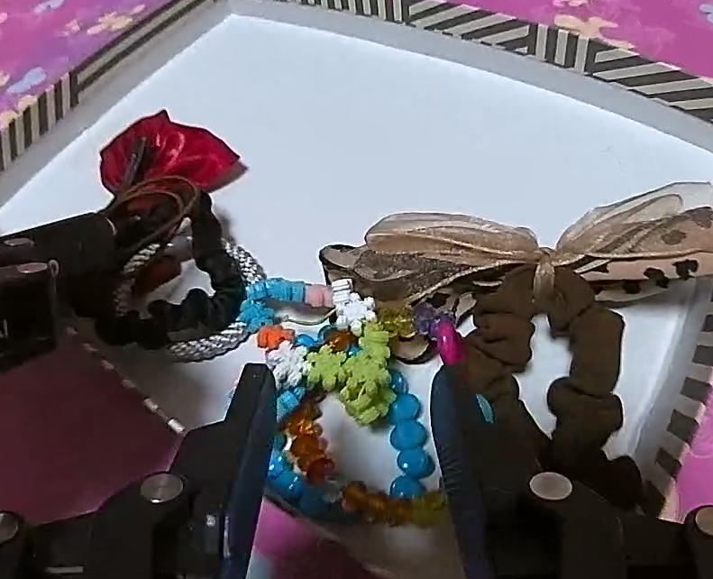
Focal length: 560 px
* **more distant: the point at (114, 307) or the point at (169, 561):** The point at (114, 307)
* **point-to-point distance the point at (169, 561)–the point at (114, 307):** 137 millimeters
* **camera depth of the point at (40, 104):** 261 millimeters
